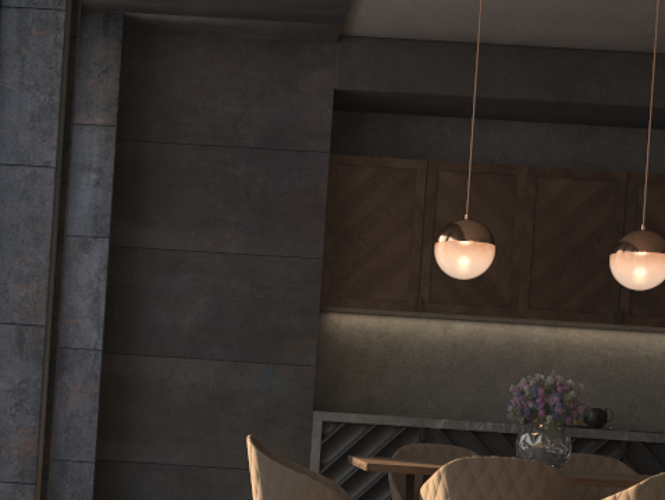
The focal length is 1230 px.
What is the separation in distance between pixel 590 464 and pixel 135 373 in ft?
8.33

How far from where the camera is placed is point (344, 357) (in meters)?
7.38

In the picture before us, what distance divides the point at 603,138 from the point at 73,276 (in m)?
3.29

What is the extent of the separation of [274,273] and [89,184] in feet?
3.75

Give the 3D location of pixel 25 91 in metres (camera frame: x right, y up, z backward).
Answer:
(-1.16, 0.60, -4.69)

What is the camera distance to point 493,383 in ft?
24.4

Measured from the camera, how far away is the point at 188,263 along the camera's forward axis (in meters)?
6.89

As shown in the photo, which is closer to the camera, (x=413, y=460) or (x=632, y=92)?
(x=413, y=460)

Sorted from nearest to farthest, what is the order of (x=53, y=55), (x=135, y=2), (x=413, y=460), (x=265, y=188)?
(x=53, y=55) < (x=413, y=460) < (x=135, y=2) < (x=265, y=188)

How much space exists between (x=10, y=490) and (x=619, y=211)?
13.5ft

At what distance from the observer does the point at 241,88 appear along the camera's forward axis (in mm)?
7042

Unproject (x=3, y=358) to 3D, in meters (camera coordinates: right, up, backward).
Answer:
(-1.24, -0.40, -4.55)

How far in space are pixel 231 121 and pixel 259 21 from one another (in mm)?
576

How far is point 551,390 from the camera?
194 inches

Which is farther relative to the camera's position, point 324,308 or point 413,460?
point 324,308

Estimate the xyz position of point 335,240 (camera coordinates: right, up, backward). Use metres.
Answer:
(0.02, 0.05, -7.12)

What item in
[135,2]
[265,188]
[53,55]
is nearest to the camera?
[53,55]

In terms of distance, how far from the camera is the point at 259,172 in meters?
6.99

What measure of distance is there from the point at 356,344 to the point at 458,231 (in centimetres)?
255

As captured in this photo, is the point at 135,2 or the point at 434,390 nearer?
the point at 135,2

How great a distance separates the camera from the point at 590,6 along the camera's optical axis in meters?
6.51

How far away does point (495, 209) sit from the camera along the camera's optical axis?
720cm

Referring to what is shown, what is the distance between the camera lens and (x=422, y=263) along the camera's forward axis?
7.13 meters
